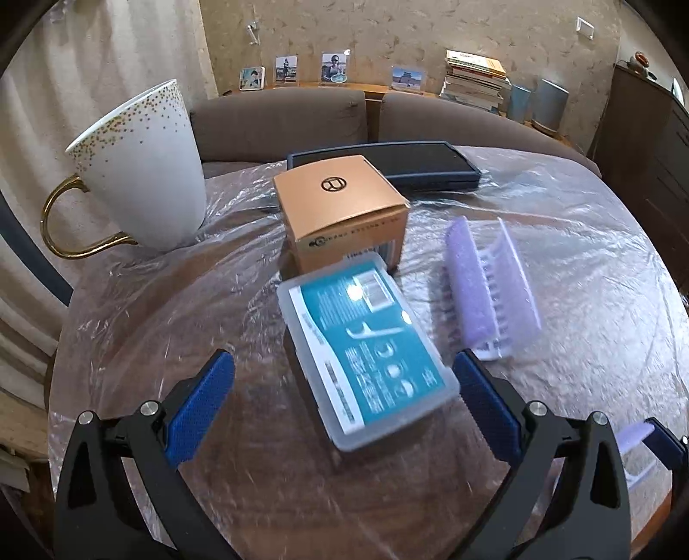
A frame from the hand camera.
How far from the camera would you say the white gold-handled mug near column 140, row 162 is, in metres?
Its depth is about 0.107 m.
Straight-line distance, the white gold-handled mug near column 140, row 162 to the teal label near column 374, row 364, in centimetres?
roughly 16.2 cm
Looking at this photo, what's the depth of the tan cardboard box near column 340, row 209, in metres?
It's roughly 0.118 m from the lens.
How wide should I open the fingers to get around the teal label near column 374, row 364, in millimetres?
Looks like 43 mm.
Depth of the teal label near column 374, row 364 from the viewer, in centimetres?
Approximately 9.9 cm.
